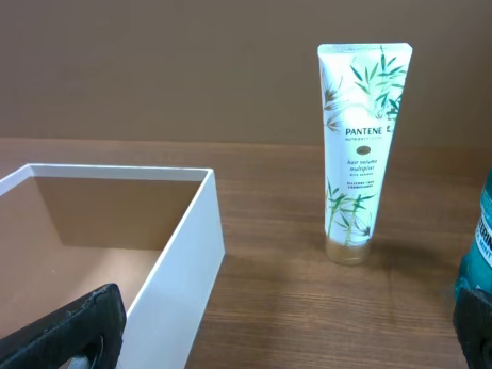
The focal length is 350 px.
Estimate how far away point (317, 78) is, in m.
0.570
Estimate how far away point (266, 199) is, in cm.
46.8
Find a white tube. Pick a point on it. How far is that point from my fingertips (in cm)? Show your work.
Where the fingertips would meet: at (297, 303), depth ~ 9.5 cm
White tube: at (363, 68), depth ~ 27.8 cm
Forward = object depth - fingertip depth = 27.8 - 9.5 = 18.3 cm
Right of the fingertips ~ 5.3 cm
Down from the fingertips ~ -12.2 cm
Total distance = sqrt(forward**2 + right**2 + down**2) = sqrt(18.3**2 + 5.3**2 + (-12.2)**2) = 22.6 cm
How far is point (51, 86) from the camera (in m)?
0.614
